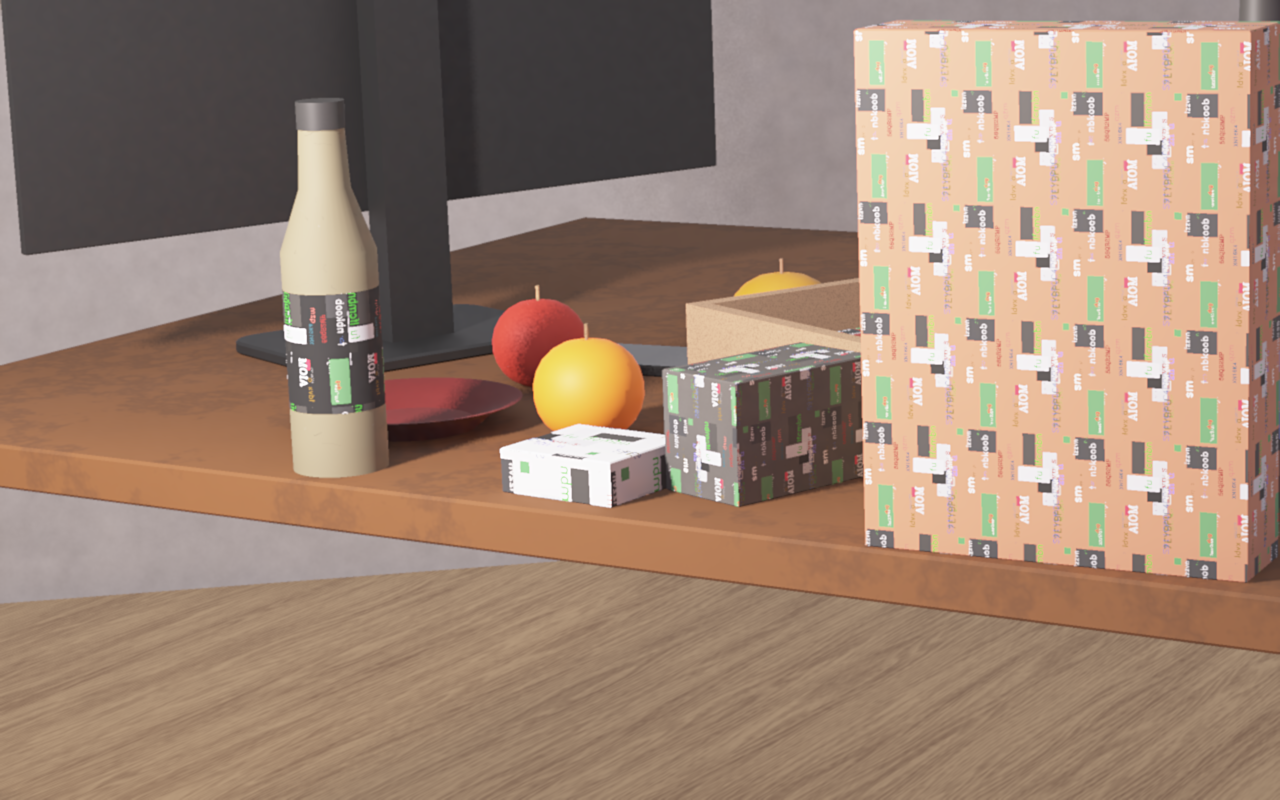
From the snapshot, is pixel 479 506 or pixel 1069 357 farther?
pixel 479 506

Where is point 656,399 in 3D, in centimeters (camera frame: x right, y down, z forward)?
(1.1, 0.0, 198.6)

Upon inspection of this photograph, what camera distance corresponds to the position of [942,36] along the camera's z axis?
4.916 ft

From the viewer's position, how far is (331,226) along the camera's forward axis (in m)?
1.765

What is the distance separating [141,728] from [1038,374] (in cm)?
271.2

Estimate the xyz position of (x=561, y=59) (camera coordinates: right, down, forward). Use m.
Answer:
(-0.062, -0.267, 2.264)

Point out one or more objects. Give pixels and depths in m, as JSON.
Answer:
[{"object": "bottle", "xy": [331, 309], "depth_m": 1.769}]

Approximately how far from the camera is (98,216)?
2051mm

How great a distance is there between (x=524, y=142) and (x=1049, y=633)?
2239 mm

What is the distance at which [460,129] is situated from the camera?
221.9 centimetres

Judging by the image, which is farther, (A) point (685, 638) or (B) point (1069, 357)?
(A) point (685, 638)

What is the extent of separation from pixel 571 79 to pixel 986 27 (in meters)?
0.809

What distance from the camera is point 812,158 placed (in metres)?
4.758

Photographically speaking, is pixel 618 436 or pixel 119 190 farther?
pixel 119 190

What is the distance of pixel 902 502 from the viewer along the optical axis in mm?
1563

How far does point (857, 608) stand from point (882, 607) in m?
0.039

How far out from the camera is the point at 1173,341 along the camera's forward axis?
1.471 metres

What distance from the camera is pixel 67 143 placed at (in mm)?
2029
